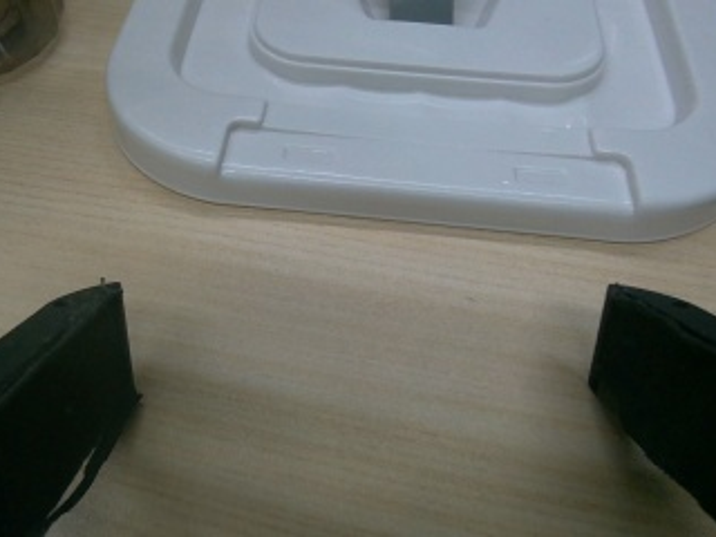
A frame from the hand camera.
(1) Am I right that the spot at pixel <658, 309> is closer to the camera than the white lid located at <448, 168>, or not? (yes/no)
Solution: yes
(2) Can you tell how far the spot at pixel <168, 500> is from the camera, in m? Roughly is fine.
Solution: about 0.08 metres
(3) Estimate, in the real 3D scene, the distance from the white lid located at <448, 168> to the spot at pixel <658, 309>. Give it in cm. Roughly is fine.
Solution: about 5 centimetres
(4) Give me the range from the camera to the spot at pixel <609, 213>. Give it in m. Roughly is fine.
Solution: about 0.11 metres
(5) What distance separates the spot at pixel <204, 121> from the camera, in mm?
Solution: about 111 millimetres
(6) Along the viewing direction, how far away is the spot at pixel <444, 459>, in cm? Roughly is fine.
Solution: about 9 centimetres
